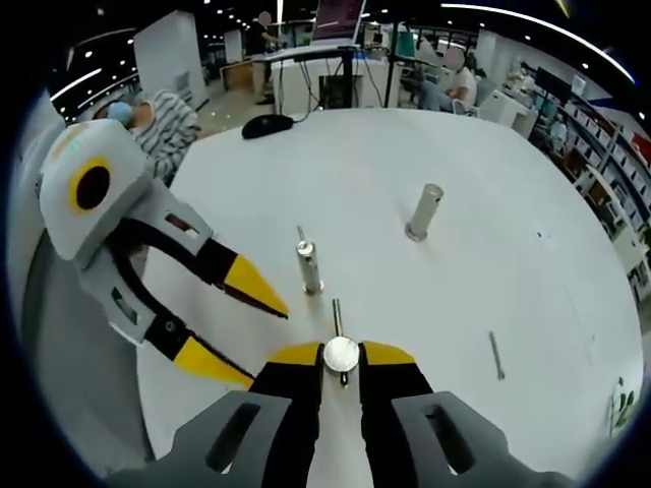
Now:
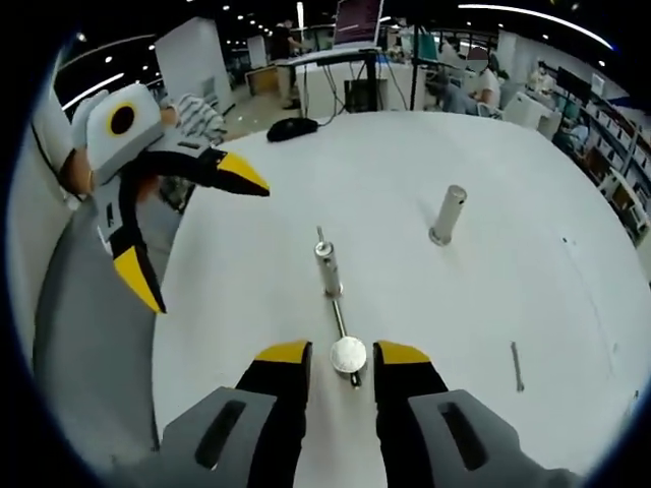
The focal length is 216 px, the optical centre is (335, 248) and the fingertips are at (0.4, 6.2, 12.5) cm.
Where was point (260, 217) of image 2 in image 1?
[240, 213]
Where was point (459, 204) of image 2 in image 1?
[435, 202]
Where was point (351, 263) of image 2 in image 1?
[330, 260]
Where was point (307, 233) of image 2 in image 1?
[286, 230]
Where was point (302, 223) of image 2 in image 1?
[280, 219]
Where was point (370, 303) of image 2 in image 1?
[351, 299]
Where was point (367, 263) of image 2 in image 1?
[346, 260]
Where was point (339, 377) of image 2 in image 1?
[330, 376]
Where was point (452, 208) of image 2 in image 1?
[429, 206]
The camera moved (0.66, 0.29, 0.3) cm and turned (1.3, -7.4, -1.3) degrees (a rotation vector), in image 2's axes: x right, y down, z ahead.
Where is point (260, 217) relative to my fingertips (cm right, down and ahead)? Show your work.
In image 1: (240, 213)
Lens distortion: too large to triangulate
Depth by eye ~ 26.0 cm
Right of the camera ~ -9.5 cm
Down from the camera ~ -4.0 cm
Offset = (right, down, depth) - fingertips = (-9.5, -4.0, 26.0) - (0.4, 6.2, 12.5) = (-9.9, -10.2, 13.5) cm
Between the fingers? no
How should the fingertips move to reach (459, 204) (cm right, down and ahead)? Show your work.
In image 1: (435, 202)
Lens distortion: too large to triangulate
Depth by eye ~ 16.8 cm
Right of the camera ~ 11.0 cm
Down from the camera ~ -3.9 cm
Offset = (right, down, depth) - fingertips = (11.0, -3.9, 16.8) - (0.4, 6.2, 12.5) = (10.6, -10.1, 4.3) cm
Between the fingers? no
